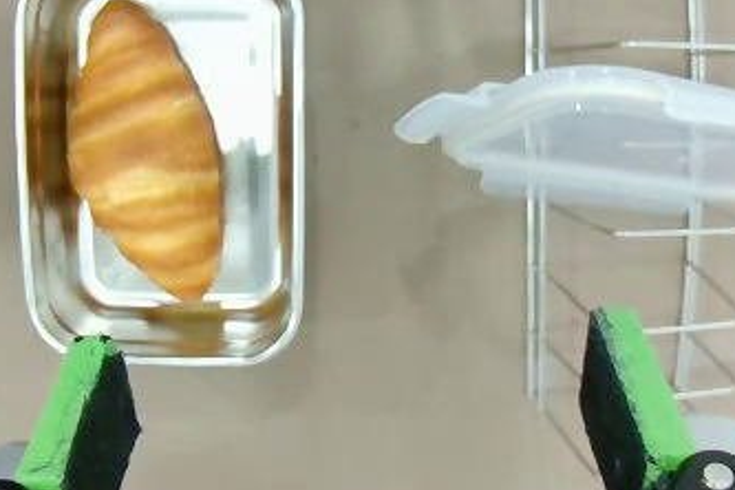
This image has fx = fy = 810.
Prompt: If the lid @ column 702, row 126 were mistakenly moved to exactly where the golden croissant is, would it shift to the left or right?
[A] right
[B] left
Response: B

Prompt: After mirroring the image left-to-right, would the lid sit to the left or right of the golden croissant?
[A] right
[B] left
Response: B

